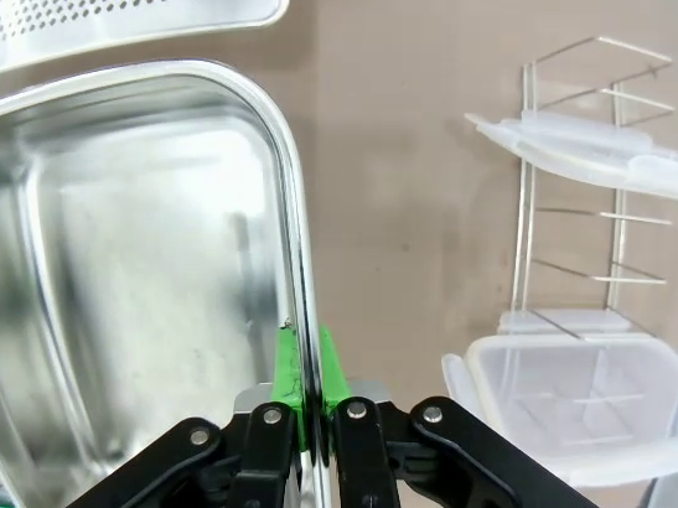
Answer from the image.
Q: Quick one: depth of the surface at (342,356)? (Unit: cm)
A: The camera is 33.6 cm from the surface at (342,356).
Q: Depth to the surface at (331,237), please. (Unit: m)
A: The camera is 0.330 m from the surface at (331,237).
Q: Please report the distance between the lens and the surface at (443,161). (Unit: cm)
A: Approximately 32.1 cm.
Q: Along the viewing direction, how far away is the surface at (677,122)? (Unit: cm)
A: It's roughly 30.3 cm from the lens.
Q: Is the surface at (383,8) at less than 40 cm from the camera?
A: yes
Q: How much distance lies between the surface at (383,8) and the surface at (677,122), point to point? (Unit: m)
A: They're about 0.273 m apart.
